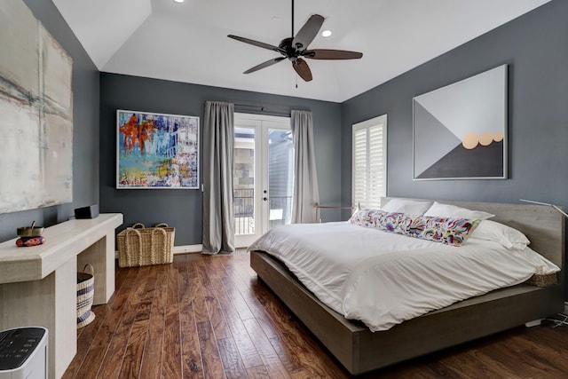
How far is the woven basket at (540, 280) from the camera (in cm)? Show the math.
Edge pixels: (526, 282), (558, 279)
Actual size ≈ 25.8 cm
Apparent size = sqrt((558 - 526)^2 + (282 - 279)^2) = 32 px
Focal length ≈ 290 px
Depth = focal length * actual size / apparent size = 290 * 25.8 / 32 = 233.8 cm
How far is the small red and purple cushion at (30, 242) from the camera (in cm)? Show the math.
Edge pixels: (15, 242), (44, 240)
Actual size ≈ 16.1 cm
Apparent size = sqrt((44 - 15)^2 + (242 - 240)^2) = 29 px
Depth = focal length * actual size / apparent size = 290 * 16.1 / 29 = 161.0 cm
